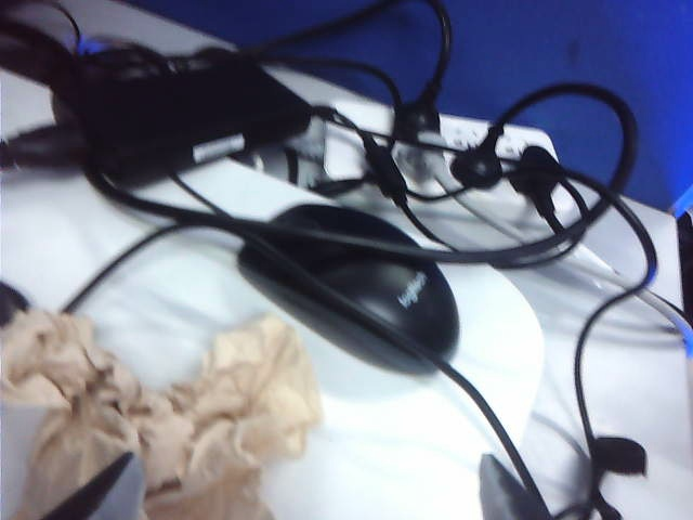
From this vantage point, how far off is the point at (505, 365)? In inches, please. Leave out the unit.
8.9

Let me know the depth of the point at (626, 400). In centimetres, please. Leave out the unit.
29.5

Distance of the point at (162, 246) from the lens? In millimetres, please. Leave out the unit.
231

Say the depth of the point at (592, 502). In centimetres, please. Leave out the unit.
24.2

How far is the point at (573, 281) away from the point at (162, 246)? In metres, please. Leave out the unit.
0.263

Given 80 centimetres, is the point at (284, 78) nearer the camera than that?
yes

